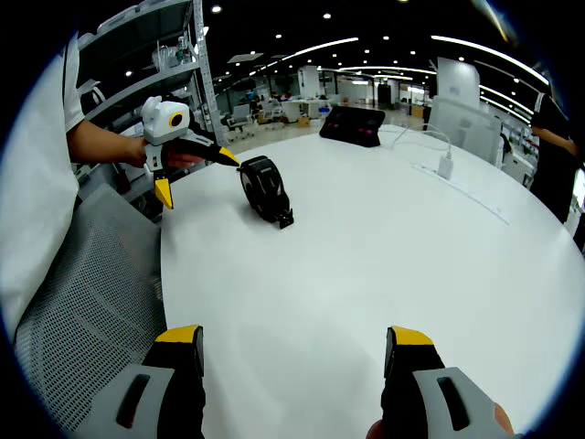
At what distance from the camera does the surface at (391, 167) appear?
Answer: 40.0 centimeters
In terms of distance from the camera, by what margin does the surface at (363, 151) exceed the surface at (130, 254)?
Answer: 27.5 centimeters
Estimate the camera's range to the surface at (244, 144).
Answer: 331.8 centimeters
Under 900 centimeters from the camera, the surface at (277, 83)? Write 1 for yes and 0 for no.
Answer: 1
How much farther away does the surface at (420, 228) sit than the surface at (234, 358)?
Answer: 9.5 centimeters
